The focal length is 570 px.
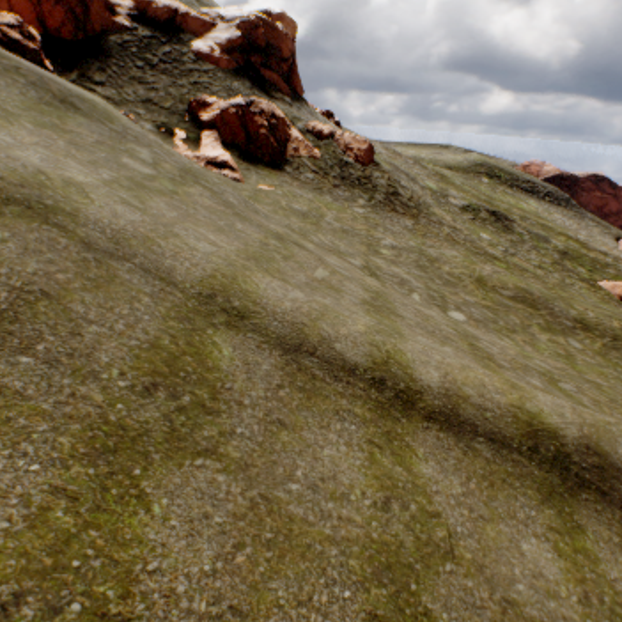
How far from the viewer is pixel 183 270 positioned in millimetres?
10081

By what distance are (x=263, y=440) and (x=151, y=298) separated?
9.40ft

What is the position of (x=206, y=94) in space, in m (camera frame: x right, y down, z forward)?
(-6.55, -13.77, 37.61)

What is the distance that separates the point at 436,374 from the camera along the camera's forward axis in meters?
11.1

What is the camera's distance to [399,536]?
683cm

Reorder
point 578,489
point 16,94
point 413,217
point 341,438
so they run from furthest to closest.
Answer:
1. point 413,217
2. point 16,94
3. point 578,489
4. point 341,438

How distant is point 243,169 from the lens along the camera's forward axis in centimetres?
3295

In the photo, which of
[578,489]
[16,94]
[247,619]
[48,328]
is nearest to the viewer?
[247,619]

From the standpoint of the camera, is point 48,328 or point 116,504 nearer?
point 116,504

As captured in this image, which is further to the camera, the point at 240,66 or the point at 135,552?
the point at 240,66

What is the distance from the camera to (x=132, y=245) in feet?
32.1

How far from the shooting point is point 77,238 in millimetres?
8975

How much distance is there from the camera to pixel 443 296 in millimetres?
25104

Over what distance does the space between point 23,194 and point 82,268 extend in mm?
1896

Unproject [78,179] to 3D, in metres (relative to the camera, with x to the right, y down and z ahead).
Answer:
(-4.53, -2.56, 11.68)

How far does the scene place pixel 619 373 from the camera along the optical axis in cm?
2515

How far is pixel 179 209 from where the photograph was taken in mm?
14081

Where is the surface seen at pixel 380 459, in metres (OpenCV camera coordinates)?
(1.02, 2.17, 8.08)

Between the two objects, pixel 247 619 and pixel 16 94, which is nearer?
pixel 247 619

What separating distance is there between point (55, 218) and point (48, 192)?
39.5 inches

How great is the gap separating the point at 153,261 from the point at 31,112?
7.82 m

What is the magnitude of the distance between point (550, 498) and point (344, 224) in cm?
2296

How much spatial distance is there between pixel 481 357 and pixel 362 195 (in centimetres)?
2288
